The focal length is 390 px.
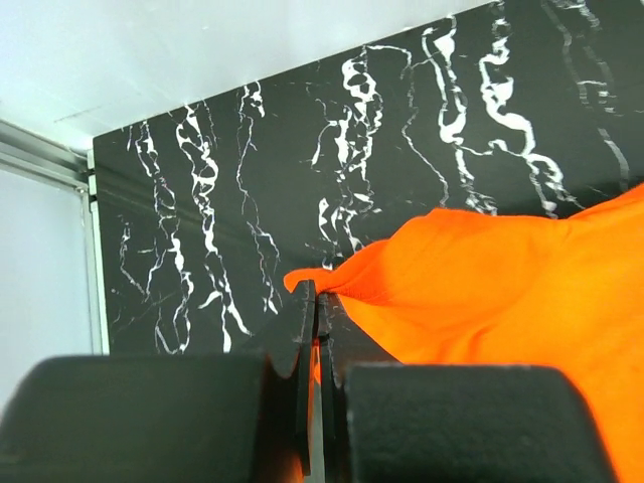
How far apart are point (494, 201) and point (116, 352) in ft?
1.13

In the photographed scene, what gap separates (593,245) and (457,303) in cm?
8.6

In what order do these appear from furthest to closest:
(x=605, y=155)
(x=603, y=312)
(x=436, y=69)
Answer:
(x=436, y=69) > (x=605, y=155) > (x=603, y=312)

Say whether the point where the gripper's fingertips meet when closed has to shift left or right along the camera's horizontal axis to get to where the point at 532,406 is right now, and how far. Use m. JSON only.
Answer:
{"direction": "right", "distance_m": 0.019}

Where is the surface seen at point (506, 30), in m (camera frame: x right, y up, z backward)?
(0.146, 0.172, -0.310)

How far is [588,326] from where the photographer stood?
0.746 ft

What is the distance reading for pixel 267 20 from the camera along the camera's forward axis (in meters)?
0.29

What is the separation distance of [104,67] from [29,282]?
0.20 meters

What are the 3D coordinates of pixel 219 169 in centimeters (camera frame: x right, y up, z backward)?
(-9.3, 6.8, -35.3)

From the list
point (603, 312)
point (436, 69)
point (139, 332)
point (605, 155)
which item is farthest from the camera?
point (139, 332)

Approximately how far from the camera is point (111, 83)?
1.062ft

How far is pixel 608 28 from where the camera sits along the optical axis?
0.958ft

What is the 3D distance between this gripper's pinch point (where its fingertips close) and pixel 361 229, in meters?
0.17

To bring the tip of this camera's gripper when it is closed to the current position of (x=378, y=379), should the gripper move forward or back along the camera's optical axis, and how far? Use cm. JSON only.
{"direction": "back", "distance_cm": 11.0}

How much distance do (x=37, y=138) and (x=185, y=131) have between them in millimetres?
143

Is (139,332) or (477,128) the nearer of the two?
(477,128)

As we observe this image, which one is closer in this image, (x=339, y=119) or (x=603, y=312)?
(x=603, y=312)

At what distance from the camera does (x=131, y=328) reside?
349mm

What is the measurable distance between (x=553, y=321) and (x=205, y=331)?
0.847 feet

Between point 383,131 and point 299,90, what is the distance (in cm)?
8.7

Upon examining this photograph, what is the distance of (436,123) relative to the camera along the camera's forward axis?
312 millimetres

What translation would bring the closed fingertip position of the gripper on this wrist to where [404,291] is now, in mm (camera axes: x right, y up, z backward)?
(53, -10, -98)

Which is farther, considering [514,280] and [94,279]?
[94,279]

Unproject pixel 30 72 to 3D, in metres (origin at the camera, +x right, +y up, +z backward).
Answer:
(-0.222, 0.131, -0.295)

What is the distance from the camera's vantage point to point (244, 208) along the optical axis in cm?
34.1

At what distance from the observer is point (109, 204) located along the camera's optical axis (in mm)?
376

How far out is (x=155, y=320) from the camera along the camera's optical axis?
1.130 ft
